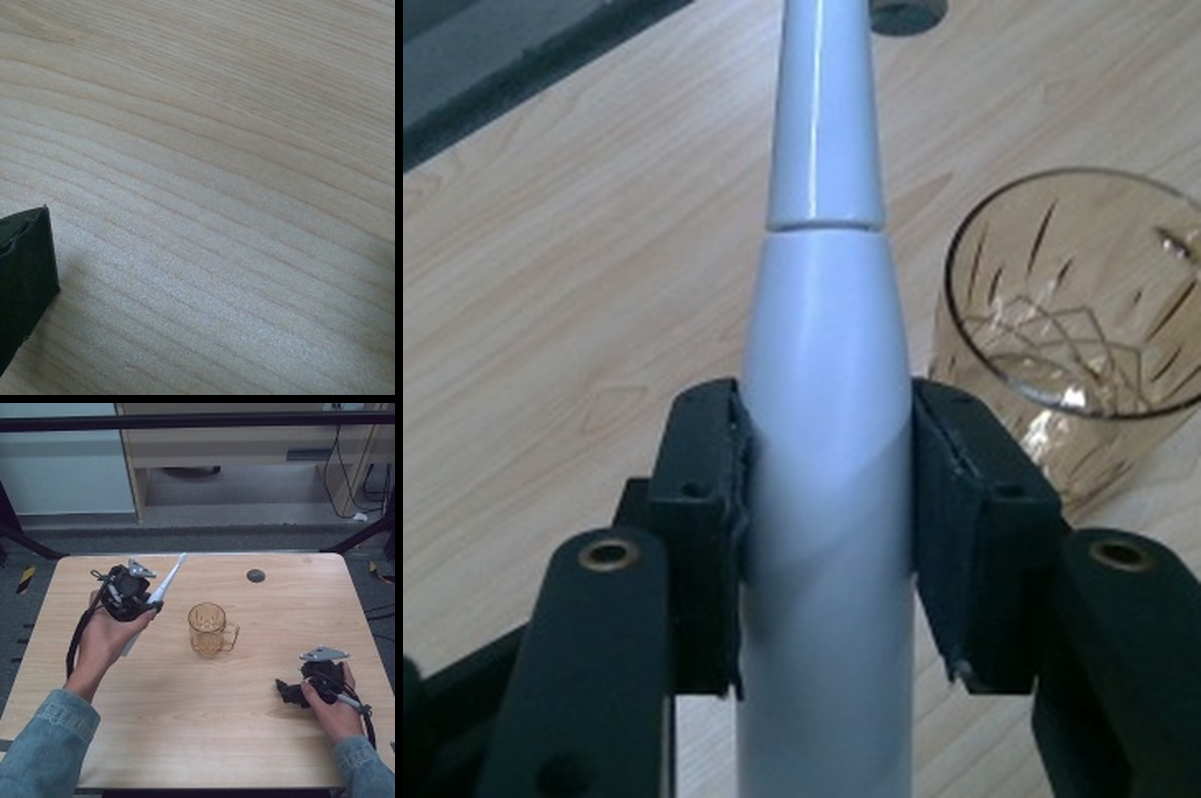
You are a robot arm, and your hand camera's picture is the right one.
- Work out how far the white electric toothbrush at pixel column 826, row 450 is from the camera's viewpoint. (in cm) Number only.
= 9.1
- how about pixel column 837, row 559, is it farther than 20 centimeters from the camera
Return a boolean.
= False
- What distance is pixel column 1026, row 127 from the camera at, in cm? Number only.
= 34.6
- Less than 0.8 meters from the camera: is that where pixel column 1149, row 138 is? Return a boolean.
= True
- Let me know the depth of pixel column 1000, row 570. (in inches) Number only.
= 3.1
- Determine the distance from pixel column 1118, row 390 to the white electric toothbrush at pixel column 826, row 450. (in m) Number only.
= 0.195
